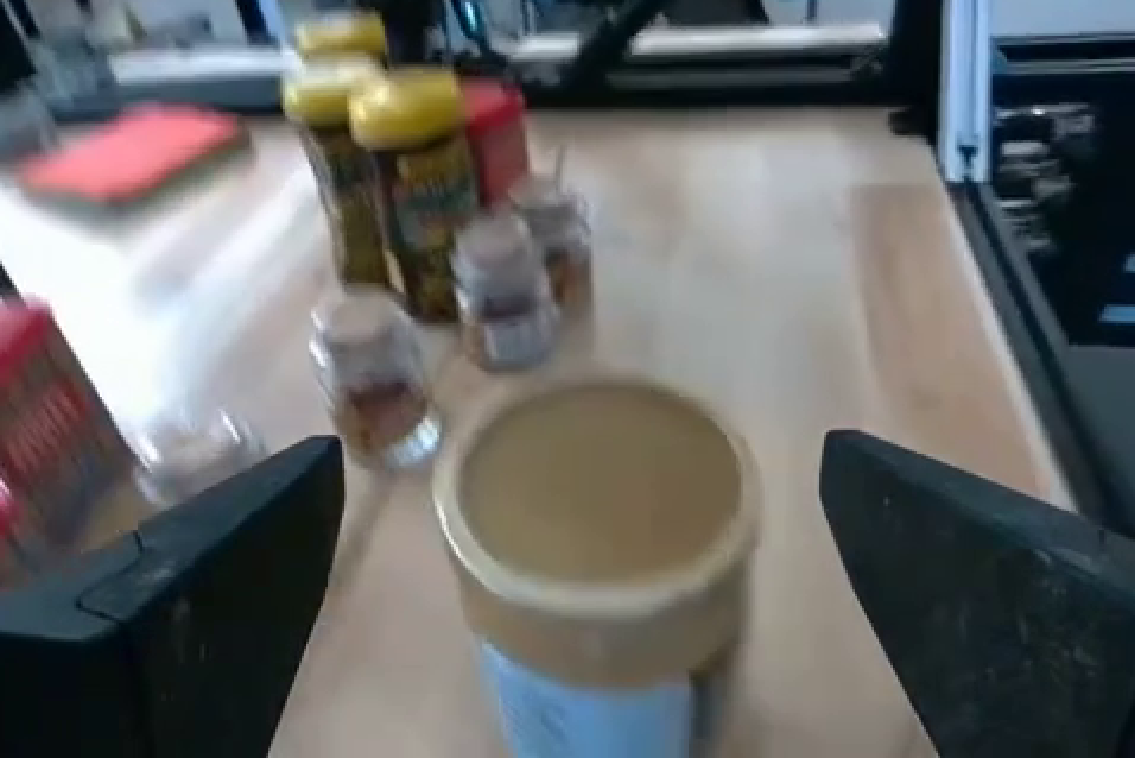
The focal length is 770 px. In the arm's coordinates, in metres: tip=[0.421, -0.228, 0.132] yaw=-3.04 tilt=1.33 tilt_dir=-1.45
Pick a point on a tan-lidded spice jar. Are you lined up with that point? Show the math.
Tan-lidded spice jar: at (599, 507)
Spot straight below the gripper: (584, 579)
Error right in the image ≈ 0.004 m
Error up in the image ≈ 0.016 m
Image right, in the arm's axes = (cos(yaw), sin(yaw)) = (cos(-3.04), sin(-3.04)) = (-0.995, -0.101)
Image up, in the arm's axes = (-sin(yaw), cos(yaw)) = (0.101, -0.995)
Move = error right × image right + error up × image up = 0.004 × (-0.995, -0.101) + 0.016 × (0.101, -0.995) = (-0.002, -0.016) m
Goal = tip + move = (0.421, -0.228) + (-0.002, -0.016) = (0.419, -0.244) m
Length of the move = √((-0.002)² + (-0.016)²) = 0.016 m
Lined up (within 0.02 m)? 0.016 < 0.02, so yes
